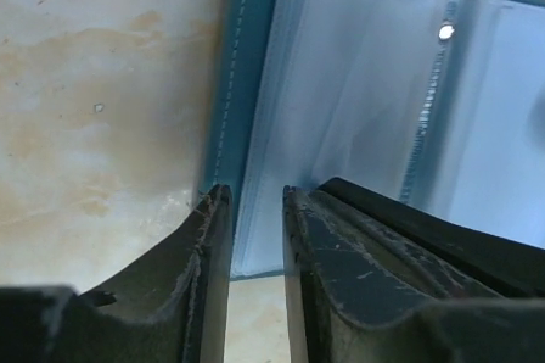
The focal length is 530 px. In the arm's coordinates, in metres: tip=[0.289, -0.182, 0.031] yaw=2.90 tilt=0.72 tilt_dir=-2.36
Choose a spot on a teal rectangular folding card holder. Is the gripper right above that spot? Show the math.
Teal rectangular folding card holder: at (416, 85)
Where the gripper would land: (234, 181)
Offset right in the picture ≈ 0.067 m
Offset up in the picture ≈ 0.027 m
Picture right, in the arm's axes = (cos(yaw), sin(yaw)) = (cos(2.90), sin(2.90)) = (-0.971, 0.239)
Picture up, in the arm's axes = (-sin(yaw), cos(yaw)) = (-0.239, -0.971)
Move = offset right * picture right + offset up * picture up = 0.067 * (-0.971, 0.239) + 0.027 * (-0.239, -0.971) = (-0.072, -0.010) m
New position = tip + move = (0.289, -0.182) + (-0.072, -0.010) = (0.217, -0.192) m
Length of the move = sqrt((-0.072)^2 + (-0.010)^2) = 0.073 m
Lined up (within 0.02 m)? 0.073 >= 0.02, so no
